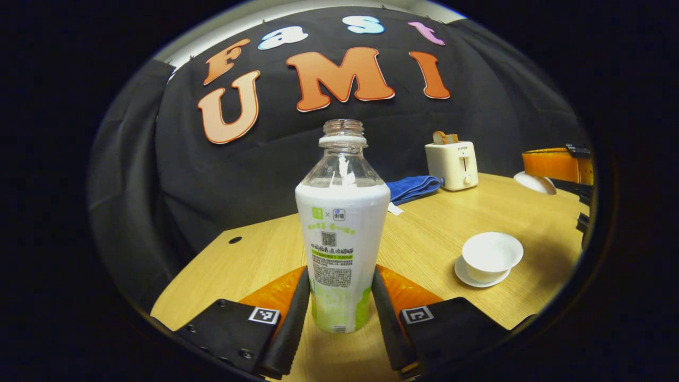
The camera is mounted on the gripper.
In the actual world, the spot at pixel (259, 165) is how far from the spot at pixel (229, 89)?
1: 570 mm 2: 381 mm 3: 255 mm
Answer: 2
Which of these two is further from the camera: the spot at pixel (379, 219), the spot at pixel (388, 129)?
1: the spot at pixel (379, 219) 2: the spot at pixel (388, 129)
Answer: 2
Who is nearer to the camera, the spot at pixel (219, 261) or the spot at pixel (229, 89)?
1: the spot at pixel (219, 261) 2: the spot at pixel (229, 89)
Answer: 1
Guess how far the spot at pixel (259, 165) is from the lens.
1: 982 mm 2: 516 mm
Answer: 2
what depth is the spot at pixel (247, 87) at
1: 428 mm 2: 254 mm 3: 151 mm
Answer: 1
